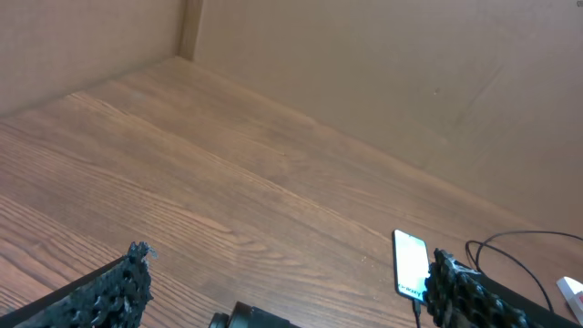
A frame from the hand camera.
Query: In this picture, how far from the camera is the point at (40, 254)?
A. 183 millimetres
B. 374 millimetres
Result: B. 374 millimetres
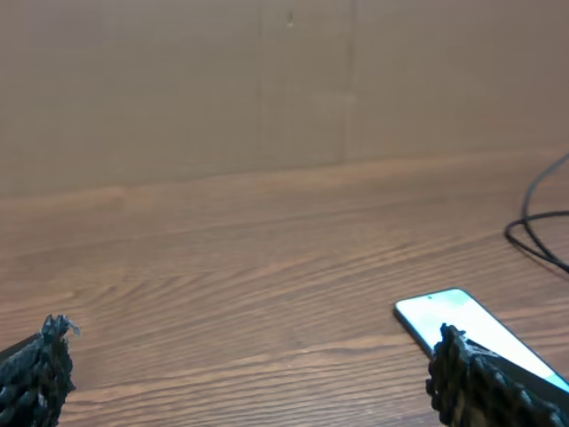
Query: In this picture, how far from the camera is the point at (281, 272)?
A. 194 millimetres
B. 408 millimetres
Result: B. 408 millimetres
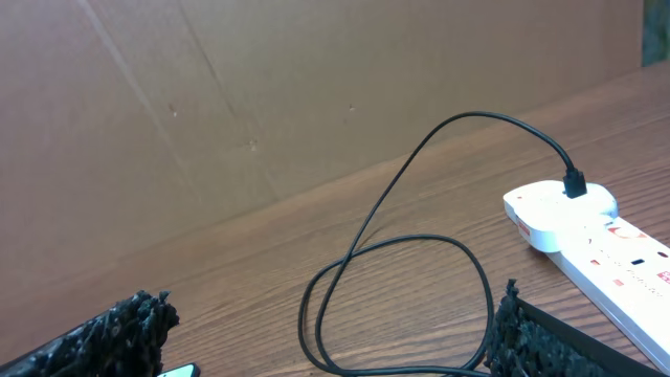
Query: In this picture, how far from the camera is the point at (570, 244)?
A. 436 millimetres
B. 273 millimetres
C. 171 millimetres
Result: B. 273 millimetres
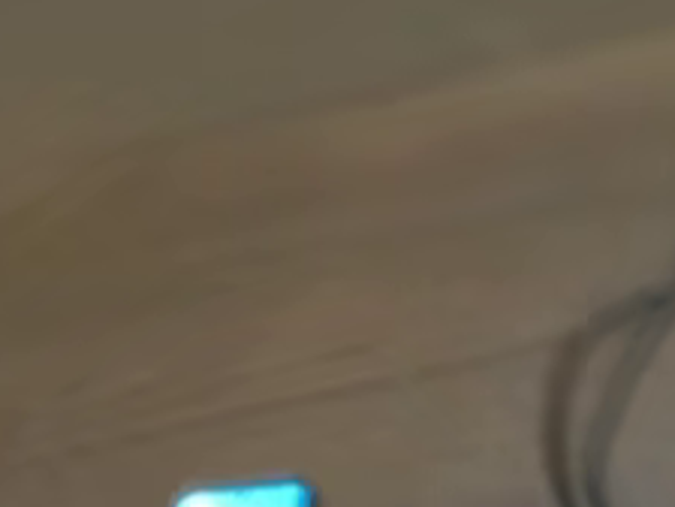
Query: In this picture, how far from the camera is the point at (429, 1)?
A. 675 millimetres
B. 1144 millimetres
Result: A. 675 millimetres
